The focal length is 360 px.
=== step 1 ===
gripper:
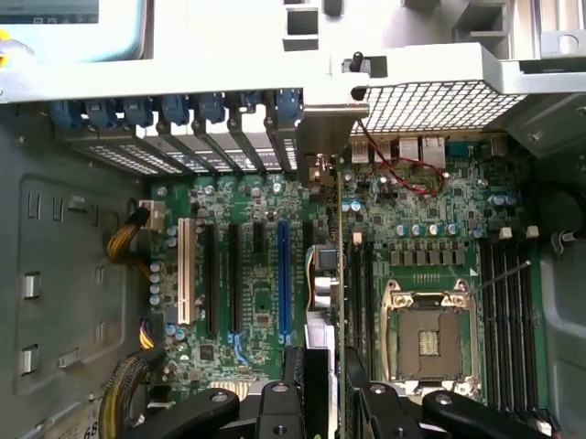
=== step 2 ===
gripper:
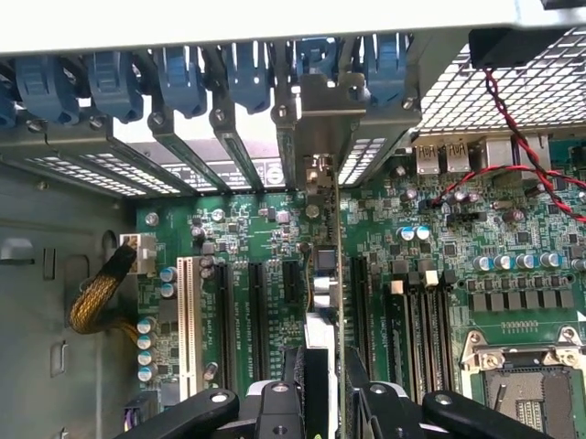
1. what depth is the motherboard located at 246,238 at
Seen from the camera, the motherboard located at 246,238 lies at a depth of 22.4 centimeters.
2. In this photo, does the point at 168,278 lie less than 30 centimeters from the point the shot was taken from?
Yes.
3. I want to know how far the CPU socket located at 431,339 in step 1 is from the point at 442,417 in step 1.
The CPU socket located at 431,339 in step 1 and the point at 442,417 in step 1 sit about 21.4 centimeters from each other.
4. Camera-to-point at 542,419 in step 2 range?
By my estimate, the point at 542,419 in step 2 is 20.9 centimeters from the camera.
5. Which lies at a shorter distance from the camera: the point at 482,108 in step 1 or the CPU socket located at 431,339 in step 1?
Between the point at 482,108 in step 1 and the CPU socket located at 431,339 in step 1, the lens is nearest to the point at 482,108 in step 1.
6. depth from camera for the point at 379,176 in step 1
The point at 379,176 in step 1 has a depth from the camera of 30.2 centimeters.
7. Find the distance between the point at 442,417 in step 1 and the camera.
The camera sees the point at 442,417 in step 1 at a depth of 9.3 centimeters.
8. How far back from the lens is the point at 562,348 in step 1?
The point at 562,348 in step 1 is at a depth of 26.6 centimeters.
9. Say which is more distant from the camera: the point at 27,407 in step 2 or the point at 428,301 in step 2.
Seen from the camera, of the point at 27,407 in step 2 and the point at 428,301 in step 2 the further one is the point at 428,301 in step 2.
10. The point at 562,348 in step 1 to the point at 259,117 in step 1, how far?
The point at 562,348 in step 1 and the point at 259,117 in step 1 sit about 27.6 centimeters from each other.
